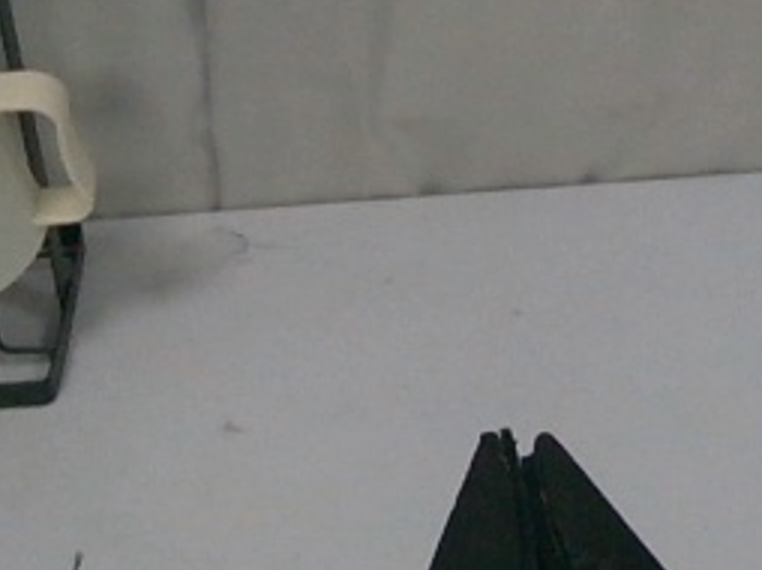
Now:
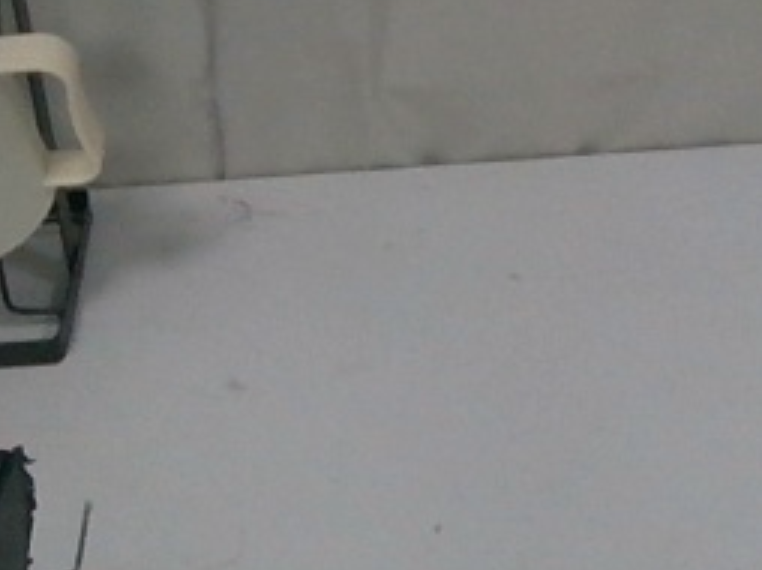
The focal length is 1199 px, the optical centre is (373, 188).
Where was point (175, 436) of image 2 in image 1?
[169, 482]
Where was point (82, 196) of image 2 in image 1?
[75, 230]
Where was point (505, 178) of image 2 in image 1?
[506, 209]
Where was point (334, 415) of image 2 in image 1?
[332, 460]
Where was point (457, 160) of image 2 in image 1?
[457, 191]
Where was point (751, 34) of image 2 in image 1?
[757, 63]
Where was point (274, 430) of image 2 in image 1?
[270, 476]
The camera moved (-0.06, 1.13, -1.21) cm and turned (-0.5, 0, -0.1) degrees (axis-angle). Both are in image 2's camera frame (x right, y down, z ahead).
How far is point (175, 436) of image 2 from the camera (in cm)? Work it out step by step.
In image 1: (169, 482)
Lens distortion: small
With the camera's turn undone = (169, 482) rotated by (0.5, 0, 0.1) degrees = (169, 471)
Disparity in y = 471 - 436 = 35 px
Pixels from centre = 471 - 188 = 283 px
Depth = (focal length * move down - pixels from centre * move ahead) / disparity = (1199 * 1.13 - 283 * (-1.21)) / 35 = (1354.87 - (-342.43)) / 35 = 1697.3 / 35 = 48.5 cm
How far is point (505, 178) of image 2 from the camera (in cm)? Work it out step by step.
In image 1: (506, 209)
Lens distortion: small
With the camera's turn undone = (506, 209) rotated by (0.5, 0, 0.1) degrees = (506, 199)
Disparity in y = 199 - 178 = 21 px
Pixels from centre = 199 - 188 = 11 px
Depth = (focal length * move down - pixels from centre * move ahead) / disparity = (1199 * 1.13 - 11 * (-1.21)) / 21 = (1354.87 - (-13.31)) / 21 = 1368.18 / 21 = 65.2 cm
